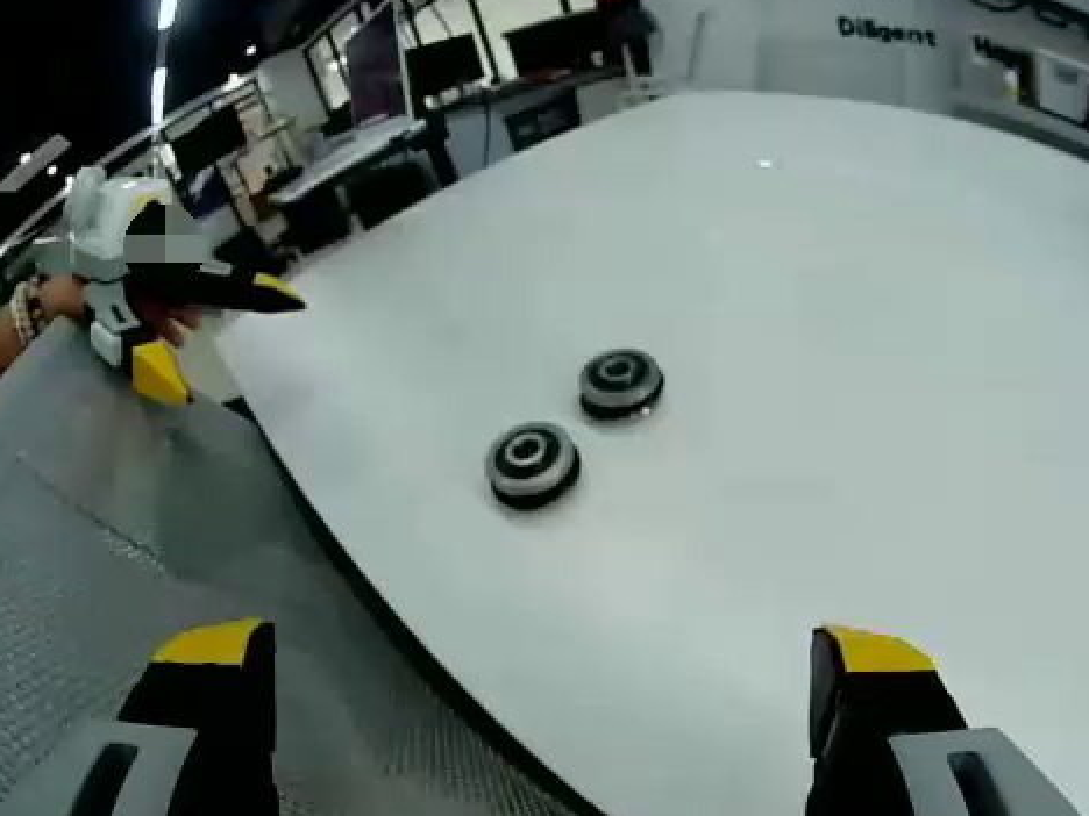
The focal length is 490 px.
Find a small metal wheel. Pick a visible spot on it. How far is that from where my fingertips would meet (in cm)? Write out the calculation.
Where the fingertips would meet: at (558, 611), depth ≈ 12.5 cm
Small metal wheel: at (534, 459), depth ≈ 21.9 cm
Forward = object depth - fingertip depth = 21.9 - 12.5 = 9.4 cm
Right of the fingertips ≈ -0.9 cm
Down from the fingertips ≈ -3.0 cm
Distance = √(forward² + right² + down²) = √(9.4² + (-0.9)² + (-3.0)²) = 9.9 cm
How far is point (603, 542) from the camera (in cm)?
19.8
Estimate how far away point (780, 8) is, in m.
1.339
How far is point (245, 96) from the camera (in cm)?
260.3
